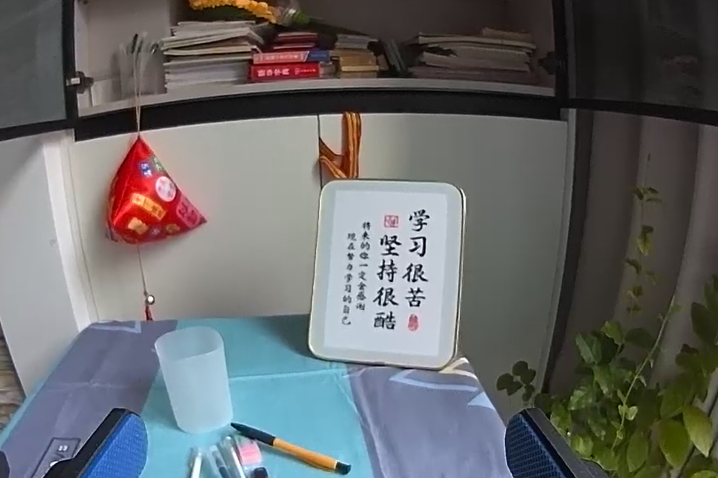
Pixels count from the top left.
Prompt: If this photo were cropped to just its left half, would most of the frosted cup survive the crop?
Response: yes

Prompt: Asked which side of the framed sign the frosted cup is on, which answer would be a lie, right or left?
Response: right

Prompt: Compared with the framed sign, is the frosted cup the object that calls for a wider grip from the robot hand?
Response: no

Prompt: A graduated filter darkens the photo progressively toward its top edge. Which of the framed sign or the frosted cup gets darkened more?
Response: the framed sign

